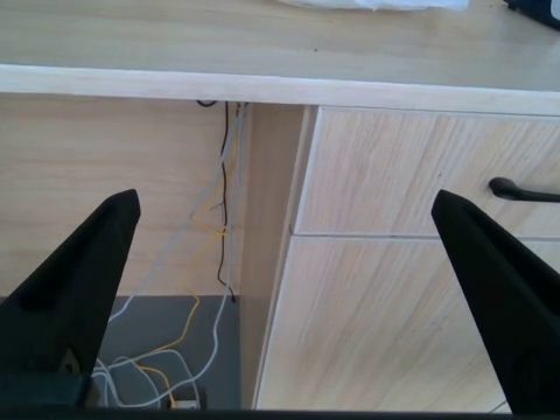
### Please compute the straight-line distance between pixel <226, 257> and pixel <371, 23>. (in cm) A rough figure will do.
80 cm

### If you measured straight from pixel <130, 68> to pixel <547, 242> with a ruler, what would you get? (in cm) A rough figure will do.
37 cm

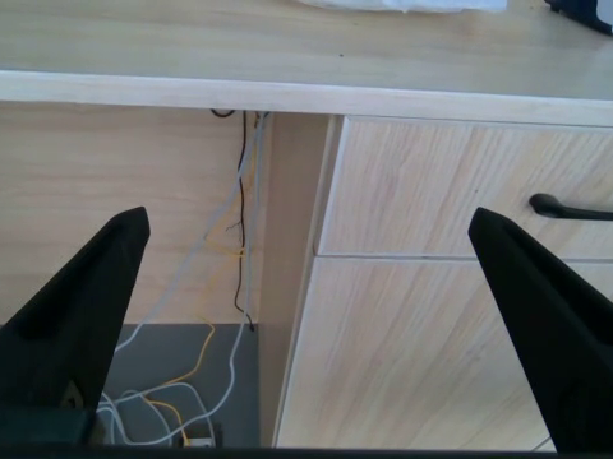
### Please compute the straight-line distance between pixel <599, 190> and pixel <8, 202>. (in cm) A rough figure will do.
99 cm

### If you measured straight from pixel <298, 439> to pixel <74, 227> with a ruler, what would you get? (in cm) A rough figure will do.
67 cm

